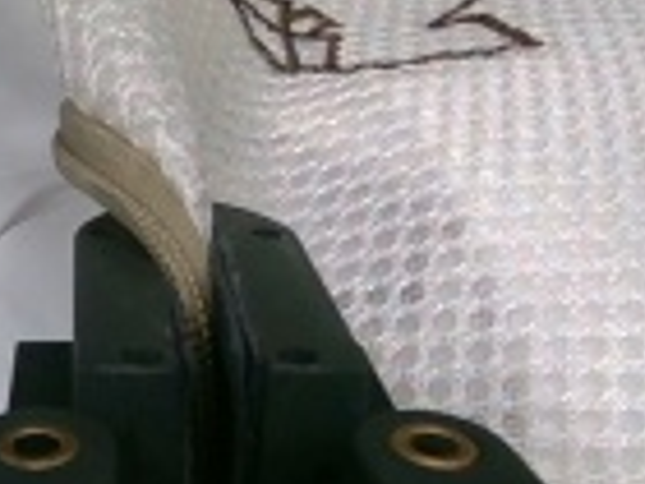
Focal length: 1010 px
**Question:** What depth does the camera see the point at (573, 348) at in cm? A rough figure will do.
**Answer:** 13cm

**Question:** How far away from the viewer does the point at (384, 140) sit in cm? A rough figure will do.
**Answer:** 16cm

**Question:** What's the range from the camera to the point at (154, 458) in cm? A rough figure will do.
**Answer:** 8cm

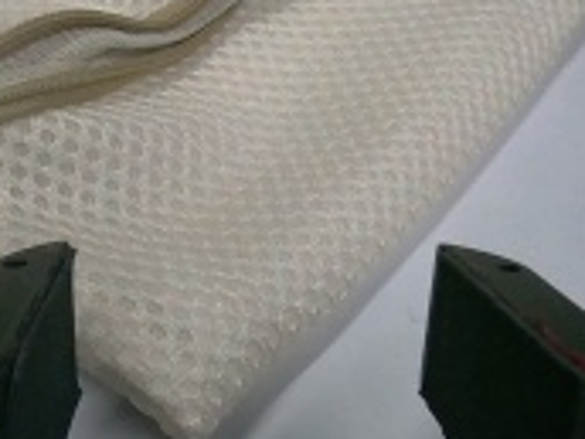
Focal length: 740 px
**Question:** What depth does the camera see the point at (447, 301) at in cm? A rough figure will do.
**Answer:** 10cm

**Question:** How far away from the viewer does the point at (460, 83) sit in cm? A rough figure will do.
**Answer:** 17cm

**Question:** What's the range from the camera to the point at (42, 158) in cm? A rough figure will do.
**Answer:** 12cm

